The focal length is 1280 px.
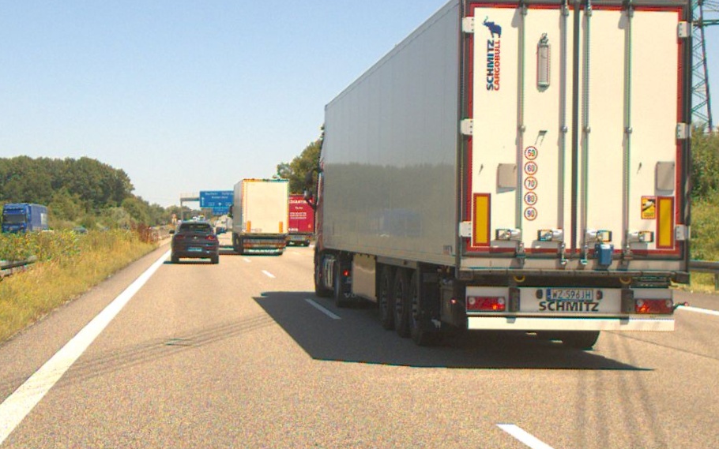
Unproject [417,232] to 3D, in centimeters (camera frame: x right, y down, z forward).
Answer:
(75, 10, 1696)

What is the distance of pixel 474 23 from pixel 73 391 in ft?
18.2

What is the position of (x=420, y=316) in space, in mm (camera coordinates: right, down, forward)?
(806, 1176, 17205)

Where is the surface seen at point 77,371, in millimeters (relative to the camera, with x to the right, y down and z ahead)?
(-3004, 1501, 13432)

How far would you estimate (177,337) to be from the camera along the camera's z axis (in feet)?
58.7

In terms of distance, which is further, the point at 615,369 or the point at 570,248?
the point at 615,369

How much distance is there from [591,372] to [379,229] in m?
6.32

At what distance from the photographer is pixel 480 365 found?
1471 centimetres

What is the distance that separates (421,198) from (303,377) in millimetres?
4014

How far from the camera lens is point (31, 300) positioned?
2199 cm

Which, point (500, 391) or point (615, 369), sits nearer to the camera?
point (500, 391)

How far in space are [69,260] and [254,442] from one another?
27.1 metres

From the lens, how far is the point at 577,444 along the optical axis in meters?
9.46

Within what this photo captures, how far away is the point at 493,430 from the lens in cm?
1011

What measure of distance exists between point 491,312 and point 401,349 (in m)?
3.43

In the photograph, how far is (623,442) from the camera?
9668mm

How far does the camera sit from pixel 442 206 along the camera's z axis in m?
15.3

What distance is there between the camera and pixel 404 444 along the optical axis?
9288 millimetres

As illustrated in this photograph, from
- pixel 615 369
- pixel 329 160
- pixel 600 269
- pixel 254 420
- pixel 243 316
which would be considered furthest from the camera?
pixel 329 160

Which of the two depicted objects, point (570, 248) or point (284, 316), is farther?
point (284, 316)

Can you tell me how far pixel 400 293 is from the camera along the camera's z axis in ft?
62.2

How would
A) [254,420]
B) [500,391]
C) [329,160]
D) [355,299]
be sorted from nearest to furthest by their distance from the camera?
[254,420]
[500,391]
[355,299]
[329,160]

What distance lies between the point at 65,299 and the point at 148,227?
5491cm
